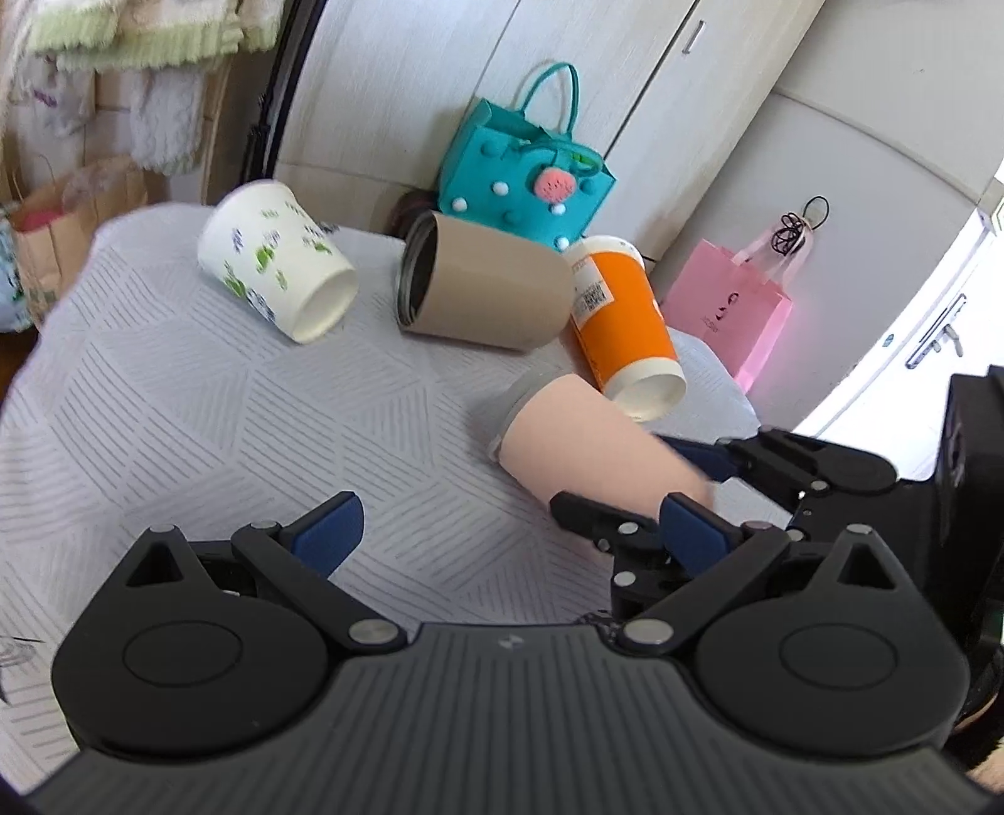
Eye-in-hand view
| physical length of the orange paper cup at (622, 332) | 15.2cm |
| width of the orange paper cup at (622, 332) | 6.4cm |
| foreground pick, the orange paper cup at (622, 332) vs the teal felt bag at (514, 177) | The orange paper cup |
